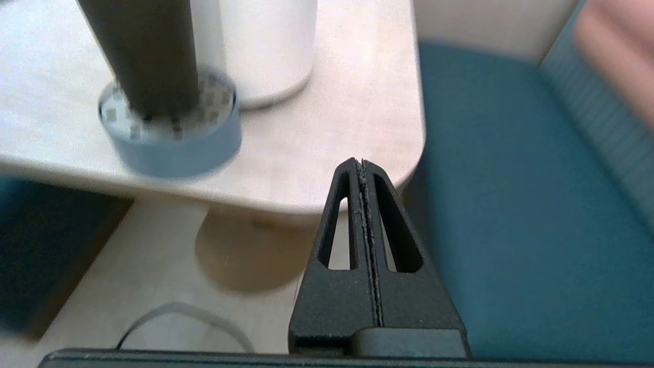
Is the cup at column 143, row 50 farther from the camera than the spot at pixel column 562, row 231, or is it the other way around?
spot at pixel column 562, row 231

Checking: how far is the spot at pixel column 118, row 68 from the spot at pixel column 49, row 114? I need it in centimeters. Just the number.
16.5

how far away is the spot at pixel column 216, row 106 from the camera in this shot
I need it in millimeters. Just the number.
307

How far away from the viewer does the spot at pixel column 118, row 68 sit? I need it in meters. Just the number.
0.245

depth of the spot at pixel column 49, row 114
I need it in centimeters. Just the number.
34.0

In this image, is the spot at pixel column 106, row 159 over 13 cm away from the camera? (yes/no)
Yes.

